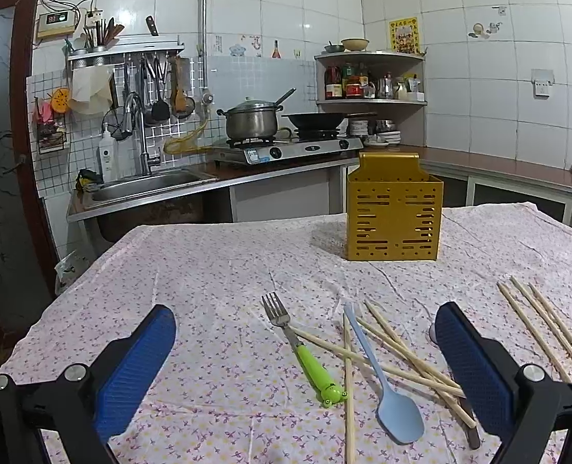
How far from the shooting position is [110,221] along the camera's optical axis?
100.3cm

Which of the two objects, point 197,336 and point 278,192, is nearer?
point 197,336

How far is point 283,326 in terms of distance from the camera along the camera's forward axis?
0.358 meters

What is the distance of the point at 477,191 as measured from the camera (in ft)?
4.122

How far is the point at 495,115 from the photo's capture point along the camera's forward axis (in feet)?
4.972

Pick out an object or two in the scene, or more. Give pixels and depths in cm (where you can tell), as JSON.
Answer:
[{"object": "green-handled fork", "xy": [303, 353], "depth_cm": 30.4}, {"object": "yellow slotted utensil holder", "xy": [392, 214], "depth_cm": 47.2}, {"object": "sink", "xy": [145, 184]}, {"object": "pot", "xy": [252, 123], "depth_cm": 137.1}, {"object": "floral tablecloth", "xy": [212, 281], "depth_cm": 46.0}, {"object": "light blue spoon", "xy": [384, 383], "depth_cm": 25.5}]

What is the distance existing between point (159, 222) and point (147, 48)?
0.873 metres

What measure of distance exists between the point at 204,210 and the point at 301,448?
1.199m

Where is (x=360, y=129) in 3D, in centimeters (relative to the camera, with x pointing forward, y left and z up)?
(209.1, -52.1, 71.8)

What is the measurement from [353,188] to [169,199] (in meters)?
0.857

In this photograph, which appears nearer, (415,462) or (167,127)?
(415,462)

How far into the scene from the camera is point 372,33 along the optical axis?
6.697 ft

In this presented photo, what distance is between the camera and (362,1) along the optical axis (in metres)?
1.996

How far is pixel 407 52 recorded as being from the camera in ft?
6.146

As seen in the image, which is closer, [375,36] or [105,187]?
[105,187]

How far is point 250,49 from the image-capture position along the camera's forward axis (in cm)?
164.1

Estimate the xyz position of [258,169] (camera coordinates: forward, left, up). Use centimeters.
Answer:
(128.5, 11.6, 26.0)

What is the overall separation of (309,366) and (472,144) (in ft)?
6.445
